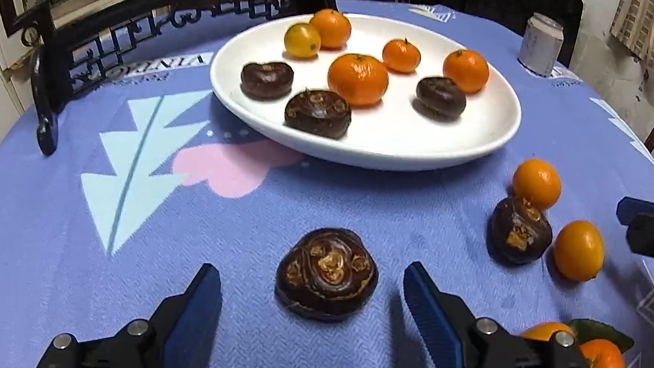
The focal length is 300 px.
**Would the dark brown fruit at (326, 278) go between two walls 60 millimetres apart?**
yes

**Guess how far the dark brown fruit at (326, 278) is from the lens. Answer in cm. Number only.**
11.3

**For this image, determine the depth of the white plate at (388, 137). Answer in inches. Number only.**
7.7

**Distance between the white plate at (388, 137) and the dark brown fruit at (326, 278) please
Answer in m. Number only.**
0.117

